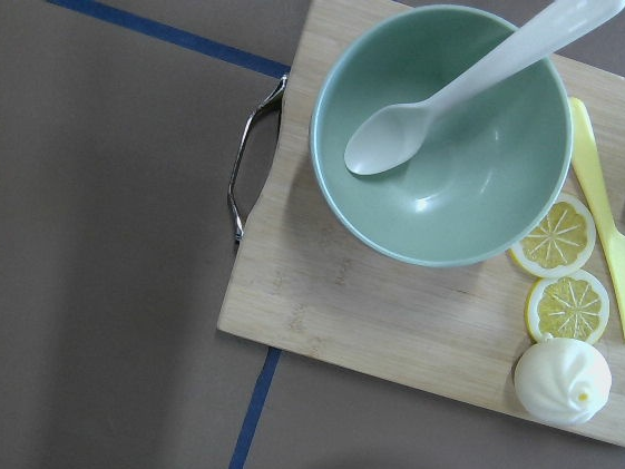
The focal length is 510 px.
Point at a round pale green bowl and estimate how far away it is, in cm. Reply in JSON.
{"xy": [485, 178], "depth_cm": 31.2}
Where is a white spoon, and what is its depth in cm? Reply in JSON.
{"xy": [391, 136], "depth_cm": 30.6}
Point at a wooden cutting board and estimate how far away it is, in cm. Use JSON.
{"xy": [314, 294], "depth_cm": 34.7}
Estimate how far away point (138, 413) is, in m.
0.36
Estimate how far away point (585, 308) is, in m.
0.35
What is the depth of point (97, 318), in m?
0.35
